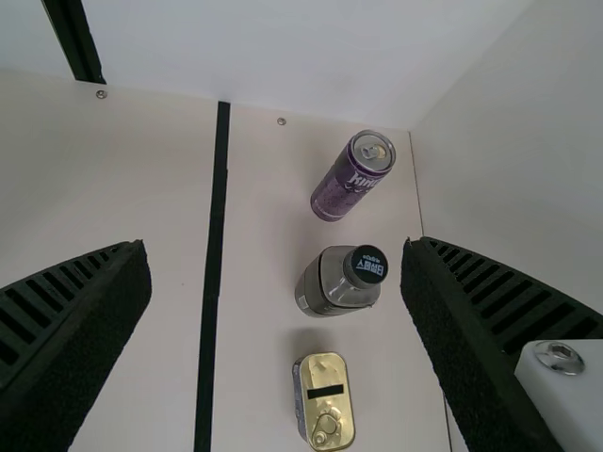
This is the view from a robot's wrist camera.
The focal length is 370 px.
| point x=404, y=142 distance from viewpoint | 63 centimeters. |
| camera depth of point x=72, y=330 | 7 centimeters. |
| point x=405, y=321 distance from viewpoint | 51 centimeters. |
